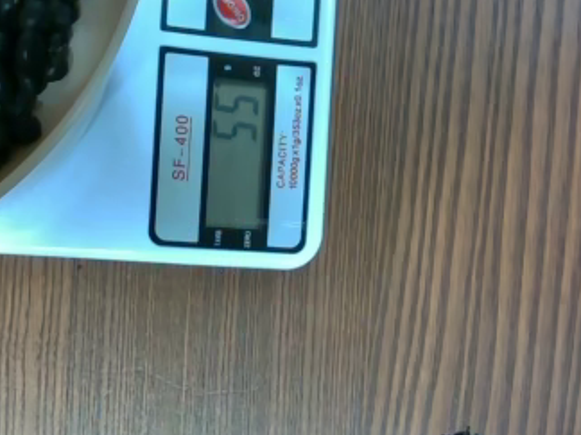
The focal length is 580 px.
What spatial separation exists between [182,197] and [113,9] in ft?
0.215

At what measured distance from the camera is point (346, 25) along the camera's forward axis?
23.1 centimetres

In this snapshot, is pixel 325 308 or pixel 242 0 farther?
pixel 325 308

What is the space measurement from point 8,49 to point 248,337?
0.130 m

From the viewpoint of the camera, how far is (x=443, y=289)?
23.6cm

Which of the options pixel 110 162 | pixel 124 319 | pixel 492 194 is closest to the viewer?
pixel 110 162

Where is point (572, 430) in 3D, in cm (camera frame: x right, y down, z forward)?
(11.0, 8.5, 24.5)

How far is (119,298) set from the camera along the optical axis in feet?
0.693

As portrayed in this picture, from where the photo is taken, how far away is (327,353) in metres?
0.227

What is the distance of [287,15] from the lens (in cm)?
21.1

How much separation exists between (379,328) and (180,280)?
0.079 m

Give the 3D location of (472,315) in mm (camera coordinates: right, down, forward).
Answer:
(69, 39, 238)

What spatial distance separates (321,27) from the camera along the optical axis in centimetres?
21.4

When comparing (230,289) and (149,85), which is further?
(230,289)

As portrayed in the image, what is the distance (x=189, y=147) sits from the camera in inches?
7.83

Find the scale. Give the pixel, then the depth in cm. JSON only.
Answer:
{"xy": [232, 129], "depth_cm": 20.4}

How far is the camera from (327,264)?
22.7cm

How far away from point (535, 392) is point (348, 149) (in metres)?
0.121
